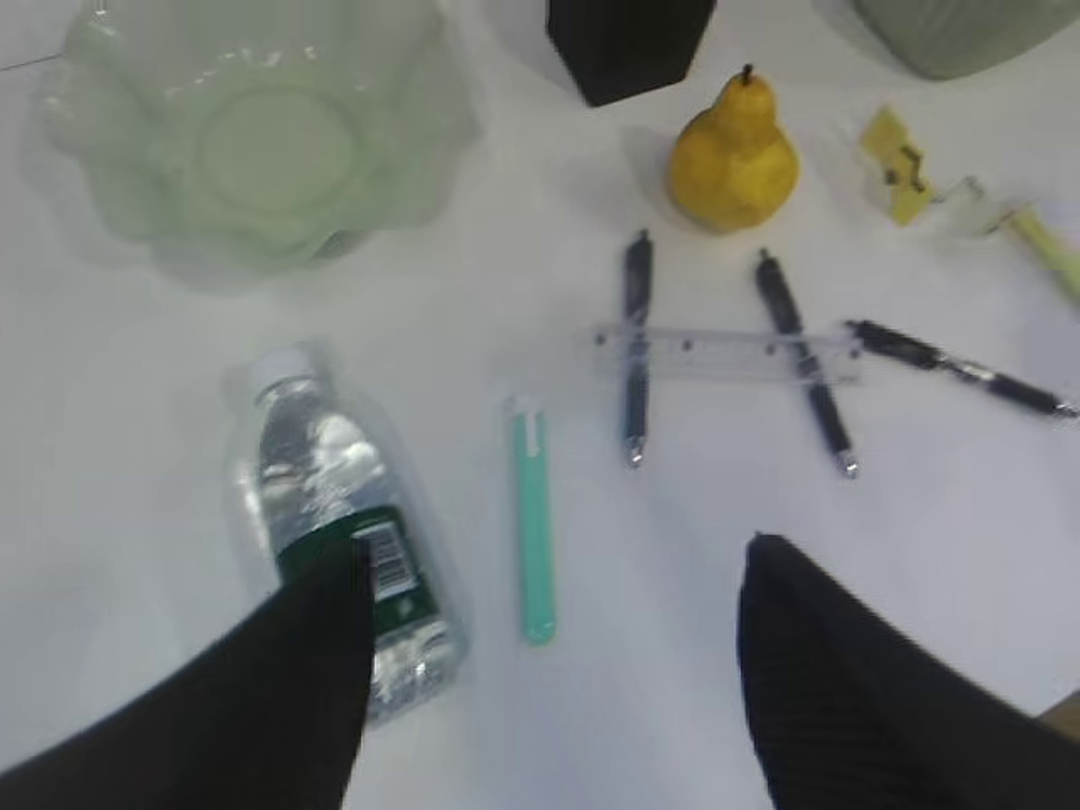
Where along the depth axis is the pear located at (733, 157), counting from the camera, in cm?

46.3

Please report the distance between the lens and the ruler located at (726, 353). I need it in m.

0.476

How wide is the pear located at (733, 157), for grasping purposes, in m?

0.073

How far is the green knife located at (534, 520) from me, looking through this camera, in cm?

42.4

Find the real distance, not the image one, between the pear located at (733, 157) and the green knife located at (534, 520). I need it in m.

0.228

